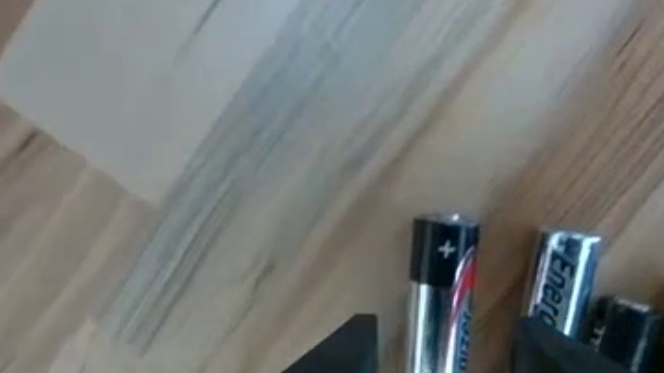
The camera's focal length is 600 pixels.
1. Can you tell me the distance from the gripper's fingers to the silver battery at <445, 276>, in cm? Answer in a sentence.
The distance separating the silver battery at <445, 276> from the fingertips is 1.9 cm.
